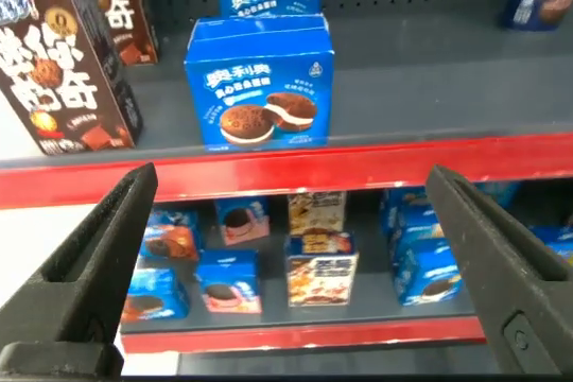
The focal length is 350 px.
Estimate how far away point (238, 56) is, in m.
0.260
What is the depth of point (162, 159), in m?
0.327
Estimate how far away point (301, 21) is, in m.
0.284
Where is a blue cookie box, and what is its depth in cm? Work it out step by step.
Pixel: (275, 49)
Endpoints: (190, 86), (332, 80)
Apparent size = sqrt((332 - 190)^2 + (86 - 80)^2) = 142 px
Physical size: about 11.2 cm
Distance from the camera = focal length * physical size / apparent size = 350 * 11.2 / 142 = 27.6 cm
